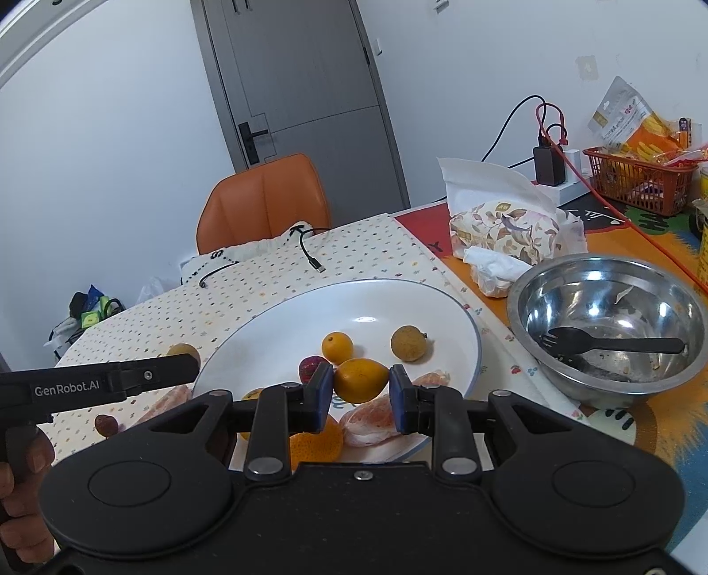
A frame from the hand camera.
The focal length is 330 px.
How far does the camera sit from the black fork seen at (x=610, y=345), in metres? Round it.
0.18 m

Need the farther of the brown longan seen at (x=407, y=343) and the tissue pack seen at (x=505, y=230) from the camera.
The tissue pack

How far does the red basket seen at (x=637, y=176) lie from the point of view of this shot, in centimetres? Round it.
37 cm

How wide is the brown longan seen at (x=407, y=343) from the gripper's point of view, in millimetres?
28 mm

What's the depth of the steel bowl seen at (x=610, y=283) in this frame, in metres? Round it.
0.20 m

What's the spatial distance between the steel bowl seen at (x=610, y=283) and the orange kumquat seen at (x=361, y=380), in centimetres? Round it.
21 cm

